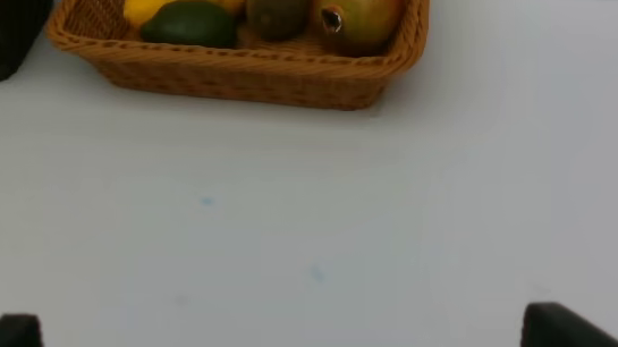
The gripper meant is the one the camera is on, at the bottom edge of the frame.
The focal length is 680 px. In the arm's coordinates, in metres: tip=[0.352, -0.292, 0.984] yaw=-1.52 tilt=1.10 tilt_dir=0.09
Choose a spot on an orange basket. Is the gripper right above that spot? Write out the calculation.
Orange basket: pixel (237, 82)
Spot straight below the gripper: below the picture
Offset right in the picture ≈ -0.040 m
Offset up in the picture ≈ 0.354 m
Picture right, in the arm's axes = (cos(yaw), sin(yaw)) = (cos(-1.52), sin(-1.52)) = (0.051, -0.999)
Picture up, in the arm's axes = (-sin(yaw), cos(yaw)) = (0.999, 0.051)
Move = offset right × picture right + offset up × picture up = -0.040 × (0.051, -0.999) + 0.354 × (0.999, 0.051) = (0.352, 0.058) m
New position = tip + move = (0.352, -0.292) + (0.352, 0.058) = (0.704, -0.234) m
Distance to move = √(0.352² + 0.058²) = 0.357 m
Lined up (within 0.02 m)? 0.357 ≥ 0.02, so no
